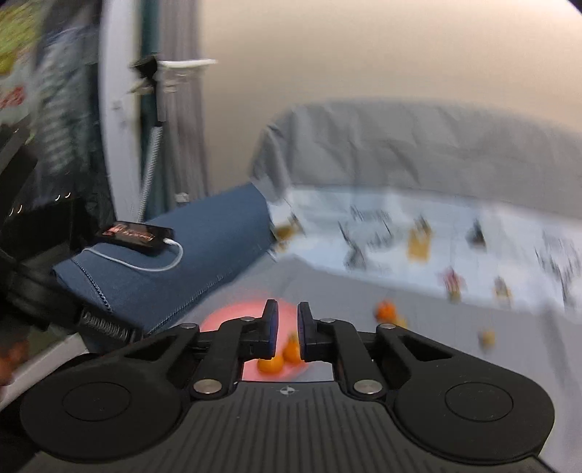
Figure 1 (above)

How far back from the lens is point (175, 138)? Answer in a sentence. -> I'd estimate 87.8 cm.
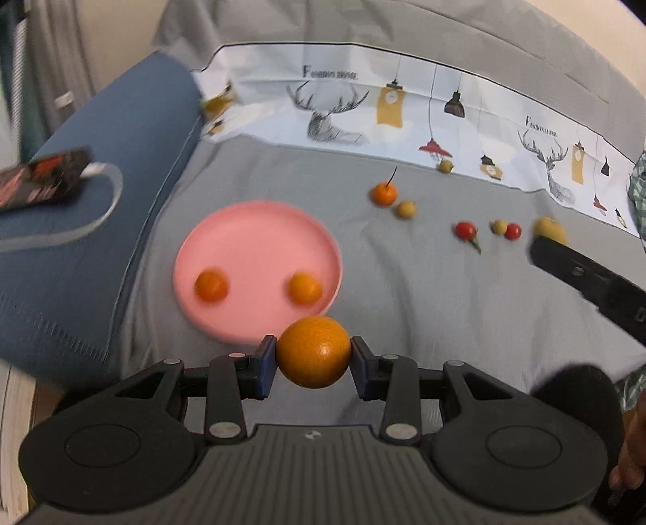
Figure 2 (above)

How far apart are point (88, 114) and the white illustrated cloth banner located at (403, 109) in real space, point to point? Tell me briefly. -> Looks like 64.4 cm.
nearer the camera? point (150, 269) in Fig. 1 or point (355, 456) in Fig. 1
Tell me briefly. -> Point (355, 456) in Fig. 1, it seems.
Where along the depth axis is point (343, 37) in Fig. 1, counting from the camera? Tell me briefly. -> Approximately 74.6 cm.
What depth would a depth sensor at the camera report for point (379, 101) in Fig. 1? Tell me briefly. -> Looks like 69.6 cm.
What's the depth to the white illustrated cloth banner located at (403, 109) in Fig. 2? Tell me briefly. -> Looks like 61.5 cm.
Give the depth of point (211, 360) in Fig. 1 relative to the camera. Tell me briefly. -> 6.9 cm or so.
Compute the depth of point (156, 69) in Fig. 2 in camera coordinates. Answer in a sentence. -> It's 41.9 cm away.
